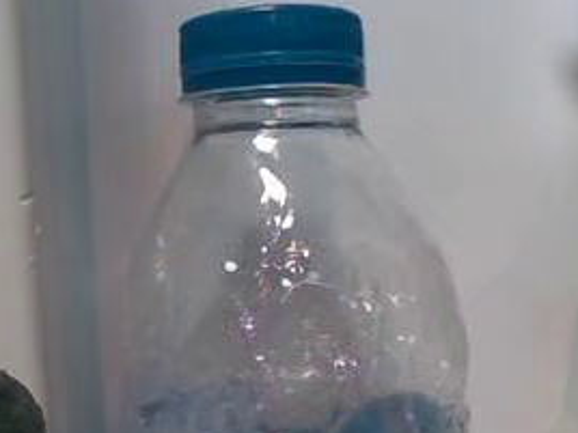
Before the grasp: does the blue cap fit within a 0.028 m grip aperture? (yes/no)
yes
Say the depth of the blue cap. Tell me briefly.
0.126 m or so.
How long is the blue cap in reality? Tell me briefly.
0.027 m.
